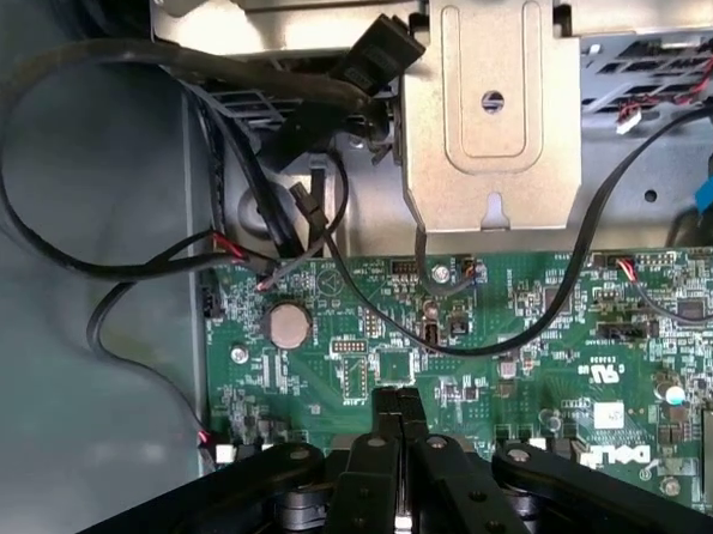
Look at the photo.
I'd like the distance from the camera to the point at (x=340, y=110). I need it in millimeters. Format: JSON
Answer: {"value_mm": 160}
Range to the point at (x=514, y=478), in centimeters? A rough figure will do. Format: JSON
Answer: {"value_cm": 10}
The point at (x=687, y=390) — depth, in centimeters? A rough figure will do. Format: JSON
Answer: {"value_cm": 21}
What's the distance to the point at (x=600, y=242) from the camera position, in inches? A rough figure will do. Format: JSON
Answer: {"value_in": 9}
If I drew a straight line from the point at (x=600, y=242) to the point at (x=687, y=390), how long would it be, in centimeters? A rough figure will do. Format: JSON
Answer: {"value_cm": 8}
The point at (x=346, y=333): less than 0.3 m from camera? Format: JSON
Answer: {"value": true}
